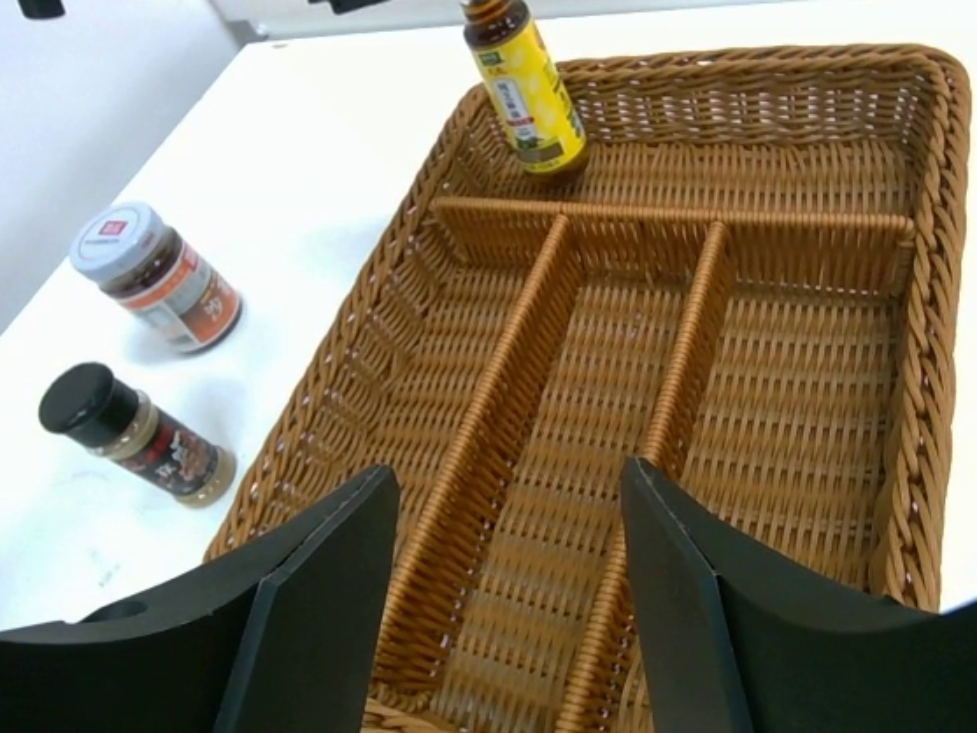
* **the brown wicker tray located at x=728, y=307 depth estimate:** 370 mm.
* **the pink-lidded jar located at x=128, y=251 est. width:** 57 mm.
